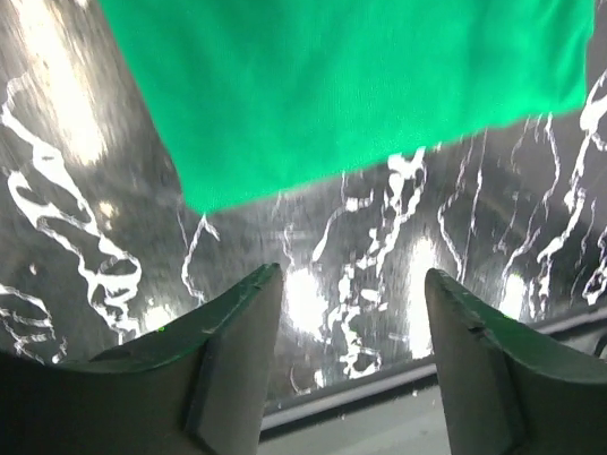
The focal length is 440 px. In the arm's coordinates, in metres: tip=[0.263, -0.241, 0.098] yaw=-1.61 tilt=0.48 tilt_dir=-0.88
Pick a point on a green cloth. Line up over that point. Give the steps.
Green cloth: at (291, 66)
Spot straight below the gripper: (304, 193)
Offset right in the picture: about -0.003 m
Offset up in the picture: about 0.057 m
Picture right, in the arm's axes = (cos(yaw), sin(yaw)) = (cos(-1.61), sin(-1.61)) = (-0.039, -0.999)
Picture up, in the arm's axes = (-sin(yaw), cos(yaw)) = (0.999, -0.039)
Move = offset right * picture right + offset up * picture up = -0.003 * (-0.039, -0.999) + 0.057 * (0.999, -0.039) = (0.057, 0.001) m
Target = tip + move = (0.263, -0.241) + (0.057, 0.001) = (0.320, -0.240) m
Length of the move = sqrt(0.057^2 + 0.001^2) = 0.057 m
Lined up before moving (within 0.02 m)? 0.057 >= 0.02, so no
